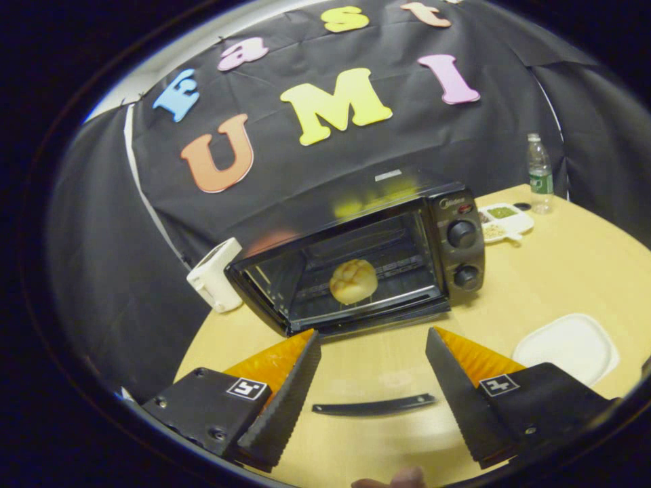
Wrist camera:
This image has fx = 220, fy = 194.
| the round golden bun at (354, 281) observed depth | 14 in |
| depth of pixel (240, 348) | 16 in |
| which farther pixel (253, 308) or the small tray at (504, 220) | the small tray at (504, 220) |
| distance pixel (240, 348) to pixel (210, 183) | 26 in |
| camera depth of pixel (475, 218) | 8 in |
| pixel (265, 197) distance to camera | 31 in |
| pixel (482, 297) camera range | 10 in |
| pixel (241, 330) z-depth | 19 in |
